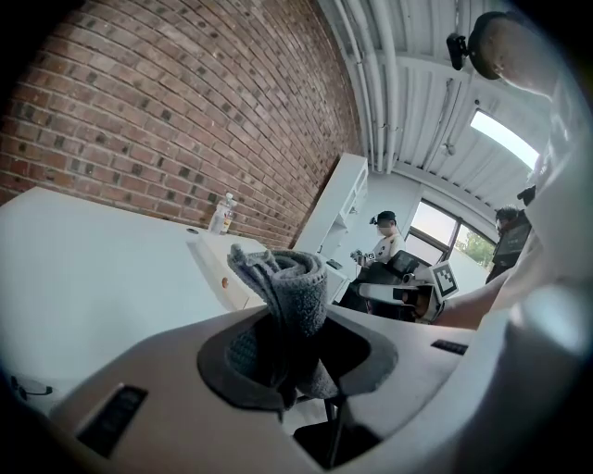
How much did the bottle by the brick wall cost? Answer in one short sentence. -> The photo can't show what the bottle cost.
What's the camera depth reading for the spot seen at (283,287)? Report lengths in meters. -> 0.069
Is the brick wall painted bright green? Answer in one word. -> No
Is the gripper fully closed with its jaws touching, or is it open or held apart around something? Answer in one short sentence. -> The gripper's jaws are held apart around a grey cloth.
